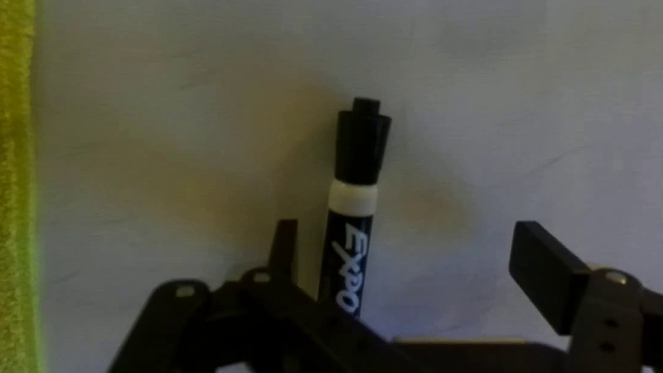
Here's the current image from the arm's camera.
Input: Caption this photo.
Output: A black Expo marker lies on a pale surface near an open robot gripper.
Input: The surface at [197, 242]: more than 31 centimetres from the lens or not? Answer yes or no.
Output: no
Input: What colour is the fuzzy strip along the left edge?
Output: Yellow-green
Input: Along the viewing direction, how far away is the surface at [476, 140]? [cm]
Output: 16.5 centimetres or so.
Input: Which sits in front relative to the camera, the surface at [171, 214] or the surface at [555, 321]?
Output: That would be the surface at [555, 321].
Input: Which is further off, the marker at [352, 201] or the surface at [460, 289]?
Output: The surface at [460, 289] is farther.
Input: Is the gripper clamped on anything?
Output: No, its jaws are open
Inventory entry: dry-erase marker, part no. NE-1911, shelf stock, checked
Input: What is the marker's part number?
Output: NE-1911
